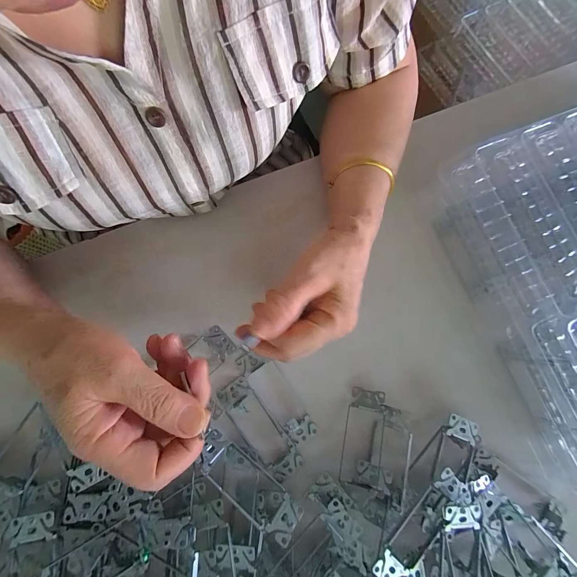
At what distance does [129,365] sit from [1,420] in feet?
0.67

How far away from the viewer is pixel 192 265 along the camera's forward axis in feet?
1.06

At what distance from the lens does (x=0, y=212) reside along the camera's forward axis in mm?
198

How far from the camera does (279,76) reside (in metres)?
0.21

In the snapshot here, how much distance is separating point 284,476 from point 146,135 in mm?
317

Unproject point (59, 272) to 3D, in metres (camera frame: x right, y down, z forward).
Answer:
(-0.236, -0.016, 0.303)

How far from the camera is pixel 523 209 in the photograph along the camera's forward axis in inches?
11.60

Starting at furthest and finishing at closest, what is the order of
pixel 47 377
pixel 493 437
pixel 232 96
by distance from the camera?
pixel 493 437 > pixel 232 96 > pixel 47 377

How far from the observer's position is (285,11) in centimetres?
18.3

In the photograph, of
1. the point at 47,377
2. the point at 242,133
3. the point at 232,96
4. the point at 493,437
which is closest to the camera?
the point at 47,377

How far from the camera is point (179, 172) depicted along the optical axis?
0.745ft

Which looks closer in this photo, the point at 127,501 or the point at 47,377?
the point at 47,377

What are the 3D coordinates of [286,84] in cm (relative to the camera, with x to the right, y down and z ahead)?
(-0.1, -14.8, 21.3)

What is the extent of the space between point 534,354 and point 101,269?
1.452ft

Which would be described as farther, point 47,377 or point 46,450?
point 46,450

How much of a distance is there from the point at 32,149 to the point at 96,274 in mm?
156

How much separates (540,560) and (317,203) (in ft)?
1.35

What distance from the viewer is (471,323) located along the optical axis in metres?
0.32

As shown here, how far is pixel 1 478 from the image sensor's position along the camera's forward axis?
0.834 ft

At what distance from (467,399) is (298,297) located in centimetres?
23.6

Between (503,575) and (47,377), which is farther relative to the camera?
(503,575)

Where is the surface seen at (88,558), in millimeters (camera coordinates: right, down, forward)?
(-162, 218, 238)

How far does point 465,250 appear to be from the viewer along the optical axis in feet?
1.03
